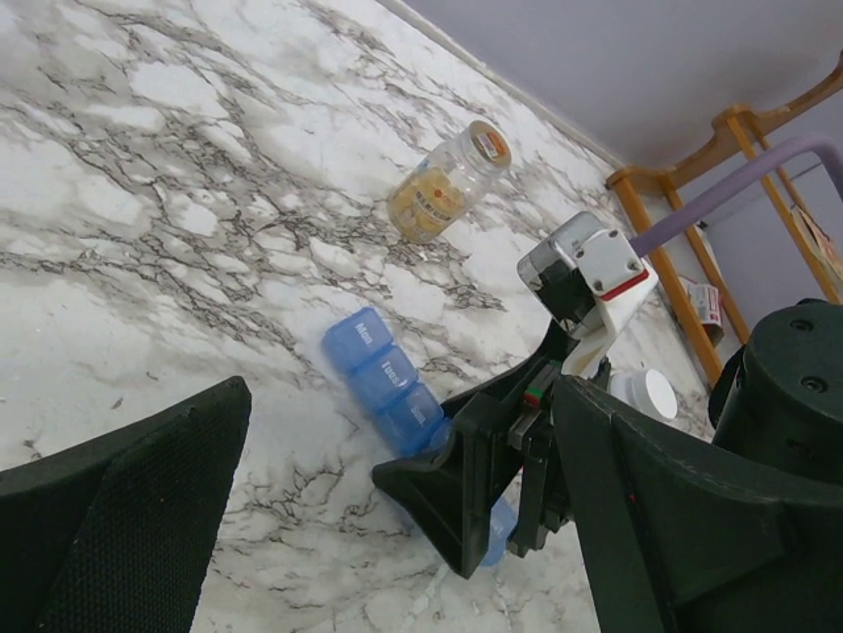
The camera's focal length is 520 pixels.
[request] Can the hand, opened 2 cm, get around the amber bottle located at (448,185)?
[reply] No.
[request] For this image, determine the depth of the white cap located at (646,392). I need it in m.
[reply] 0.368 m.
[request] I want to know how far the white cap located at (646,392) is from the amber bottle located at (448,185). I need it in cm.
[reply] 20.4 cm.
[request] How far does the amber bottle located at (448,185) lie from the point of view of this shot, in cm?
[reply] 36.3 cm.
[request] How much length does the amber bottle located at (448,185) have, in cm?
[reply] 10.3 cm.
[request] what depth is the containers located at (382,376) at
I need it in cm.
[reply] 30.8 cm.
